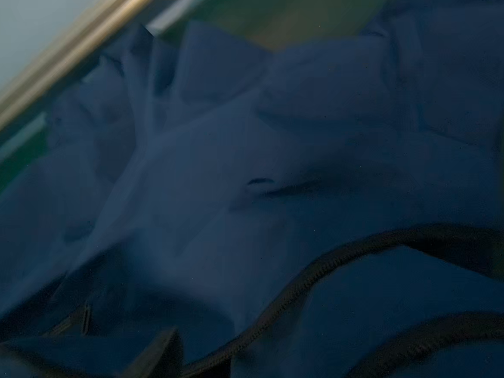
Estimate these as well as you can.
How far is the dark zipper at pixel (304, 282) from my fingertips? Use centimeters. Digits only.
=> 7
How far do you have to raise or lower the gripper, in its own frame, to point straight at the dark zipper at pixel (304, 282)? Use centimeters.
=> 3 down
